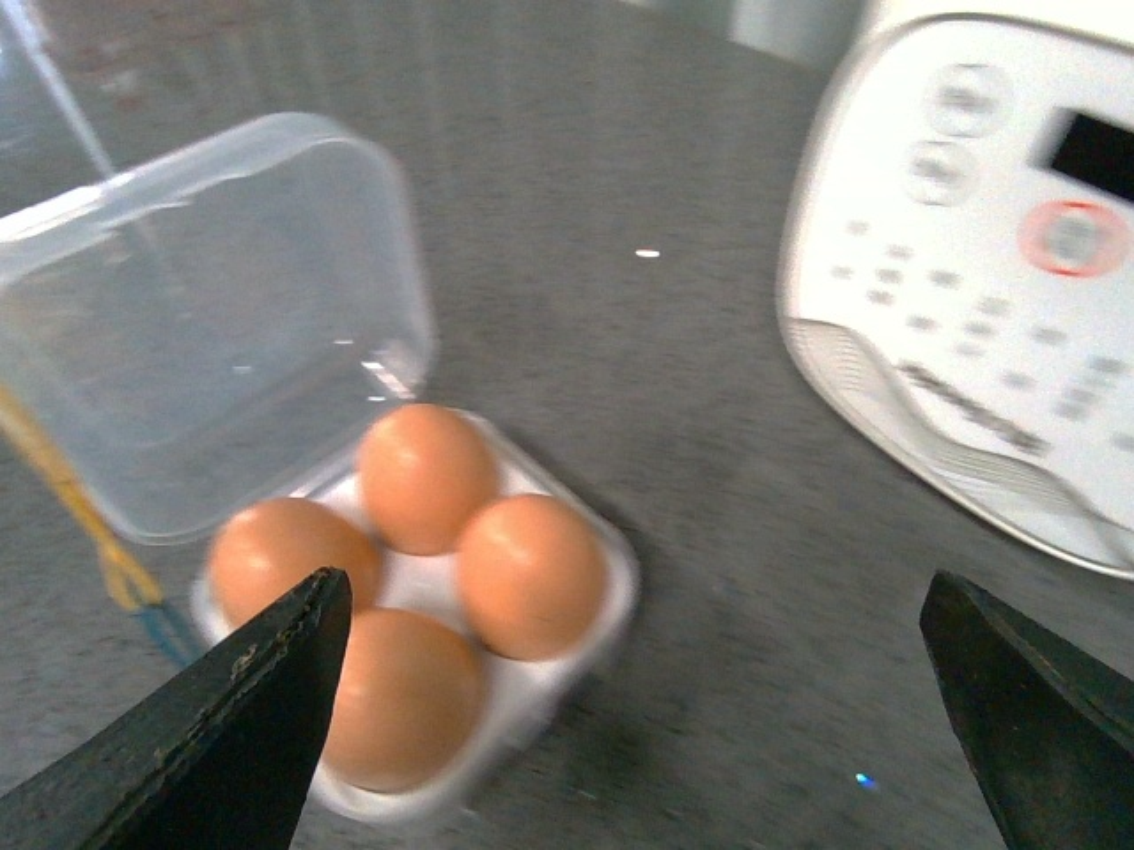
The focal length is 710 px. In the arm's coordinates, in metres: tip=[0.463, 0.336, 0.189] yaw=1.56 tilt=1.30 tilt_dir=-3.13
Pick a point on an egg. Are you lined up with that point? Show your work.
Egg: at (528, 553)
Where the gripper would land if it went straight down: (620, 839)
Gap right in the image ~ -0.022 m
Gap up in the image ~ 0.051 m
Image right, in the arm's axes = (cos(yaw), sin(yaw)) = (cos(1.56), sin(1.56)) = (0.011, 1.000)
Image up, in the arm's axes = (-sin(yaw), cos(yaw)) = (-1.000, 0.011)
Move = gap right * image right + gap up * image up = -0.022 * (0.011, 1.000) + 0.051 * (-1.000, 0.011) = (-0.051, -0.021) m
New position = tip + move = (0.463, 0.336) + (-0.051, -0.021) = (0.412, 0.315) m
Distance to move = sqrt((-0.051)**2 + (-0.021)**2) = 0.055 m
Lined up (within 0.02 m)? 0.055 >= 0.02, so no
